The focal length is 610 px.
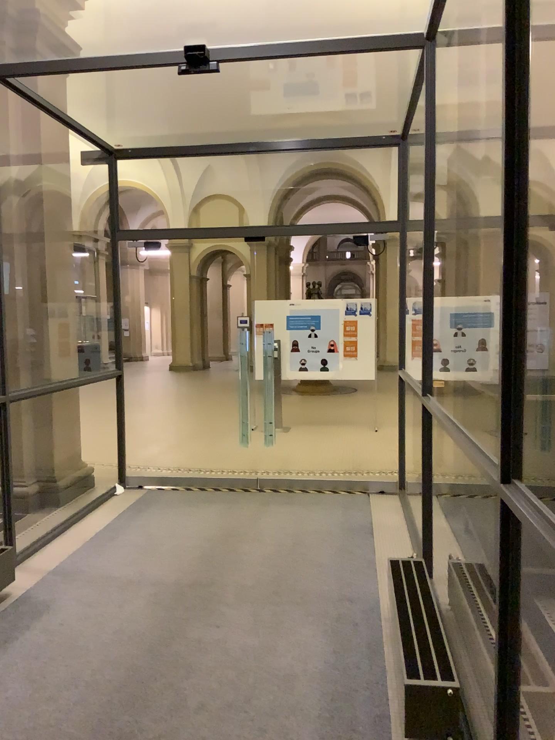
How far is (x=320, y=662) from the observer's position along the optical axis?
9.37 ft

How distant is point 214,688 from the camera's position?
268 centimetres

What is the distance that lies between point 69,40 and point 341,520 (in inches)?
148

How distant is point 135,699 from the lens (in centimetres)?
260

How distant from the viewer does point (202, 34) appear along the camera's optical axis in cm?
355

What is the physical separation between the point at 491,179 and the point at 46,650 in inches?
179

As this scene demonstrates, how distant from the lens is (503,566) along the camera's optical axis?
177cm

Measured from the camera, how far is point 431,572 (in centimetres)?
315

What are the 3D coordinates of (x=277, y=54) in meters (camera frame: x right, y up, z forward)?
(0.01, 1.85, 3.71)

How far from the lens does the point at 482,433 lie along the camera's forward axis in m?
2.36

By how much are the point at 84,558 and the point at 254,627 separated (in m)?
1.51

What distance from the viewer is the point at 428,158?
3576 millimetres

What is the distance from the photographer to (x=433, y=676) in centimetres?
230

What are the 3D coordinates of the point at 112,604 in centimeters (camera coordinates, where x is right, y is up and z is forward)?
(-92, -137, 347)

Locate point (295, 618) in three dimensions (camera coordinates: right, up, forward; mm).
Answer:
(99, -1369, 3273)
